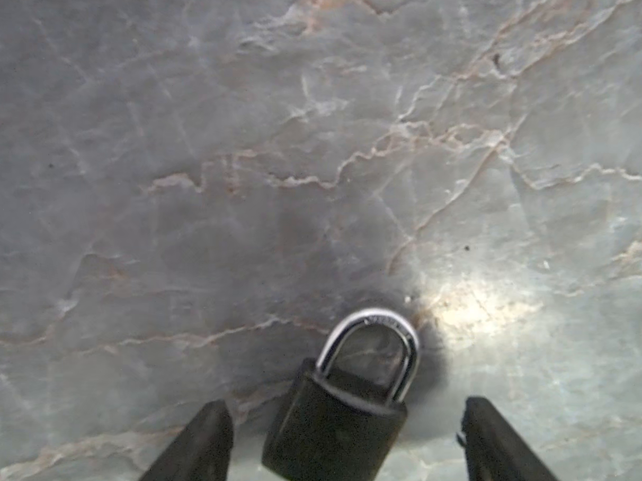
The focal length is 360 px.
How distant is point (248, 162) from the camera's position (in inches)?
3.67

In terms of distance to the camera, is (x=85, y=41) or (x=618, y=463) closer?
(x=85, y=41)

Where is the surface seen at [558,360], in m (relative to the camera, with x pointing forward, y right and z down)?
(0.109, 0.074, 0.035)

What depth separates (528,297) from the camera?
104mm

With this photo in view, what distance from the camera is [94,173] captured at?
9.3 centimetres

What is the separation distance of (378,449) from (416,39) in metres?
0.103

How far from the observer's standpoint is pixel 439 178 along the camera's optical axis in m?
0.095

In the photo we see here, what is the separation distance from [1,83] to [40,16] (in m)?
0.018

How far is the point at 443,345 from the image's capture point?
0.106 meters

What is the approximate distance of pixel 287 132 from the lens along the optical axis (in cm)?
9.2

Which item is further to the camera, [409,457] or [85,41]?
[409,457]

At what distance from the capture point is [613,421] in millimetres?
114

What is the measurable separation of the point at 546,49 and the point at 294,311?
0.095 meters

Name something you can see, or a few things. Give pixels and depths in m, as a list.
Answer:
- black padlock (335, 435): 0.097 m

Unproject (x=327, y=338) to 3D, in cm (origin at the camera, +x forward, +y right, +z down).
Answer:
(10.4, 0.2, 2.6)

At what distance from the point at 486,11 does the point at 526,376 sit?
0.099 meters

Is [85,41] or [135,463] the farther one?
[135,463]

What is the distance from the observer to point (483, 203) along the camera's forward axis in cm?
9.7
